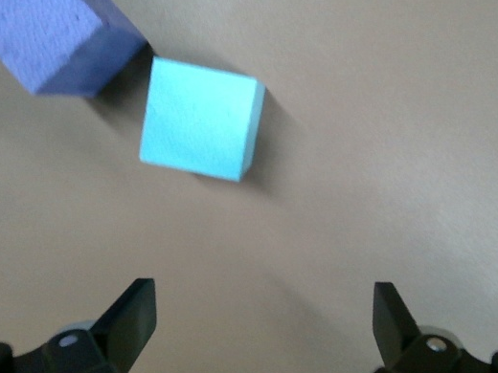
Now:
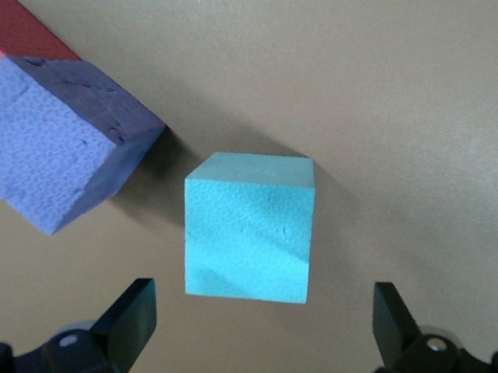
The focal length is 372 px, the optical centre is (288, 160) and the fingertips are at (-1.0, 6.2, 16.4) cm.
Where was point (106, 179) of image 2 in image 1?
[89, 64]
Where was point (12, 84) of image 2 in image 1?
out of view
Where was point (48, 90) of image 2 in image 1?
out of view
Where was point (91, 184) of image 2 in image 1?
[76, 58]
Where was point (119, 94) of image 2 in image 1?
[111, 5]
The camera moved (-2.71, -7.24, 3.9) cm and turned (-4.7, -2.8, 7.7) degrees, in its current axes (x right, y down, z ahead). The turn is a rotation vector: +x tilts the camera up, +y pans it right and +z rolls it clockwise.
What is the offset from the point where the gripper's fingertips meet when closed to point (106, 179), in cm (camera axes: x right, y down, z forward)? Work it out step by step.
In image 1: (89, 64)
Lens distortion: small
With the camera's turn undone = (89, 64) rotated by (4.7, 2.8, -7.7) degrees = (95, 60)
Parallax in y = 60 − 179 = -119 px
Pixels from centre = 60 − 160 = -100 px
Depth = (focal length × move down − pixels from centre × move ahead) / parallax = (372 × (-7.24) − (-100) × 3.9) / (-119) = (-2693.28 − (-390)) / (-119) = -2303.28 / (-119) = 19.4 cm
Right of the camera = (x − centre x) × depth / focal length = (106 − 288) × 19.4 / 372 = -9.5 cm
Down from the camera = (y − centre y) × depth / focal length = (179 − 160) × 19.4 / 372 = 1.0 cm
Offset = (right, down, depth) − fingertips = (-9.5, 1.0, 19.4) − (-1.0, 6.2, 16.4) = (-8.5, -5.2, 3.0) cm
Would the fingertips close on that exact spot? no
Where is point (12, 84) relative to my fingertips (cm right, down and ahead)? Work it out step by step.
In image 1: out of view, so can't triangulate
Depth by eye ≈ 16.1 cm
Right of the camera ≈ -12.1 cm
Down from the camera ≈ -3.3 cm
Offset = (right, down, depth) − fingertips = (-12.1, -3.3, 16.1) − (-1.0, 6.2, 16.4) = (-11.1, -9.5, -0.3) cm
Would the fingertips close on that exact spot? no
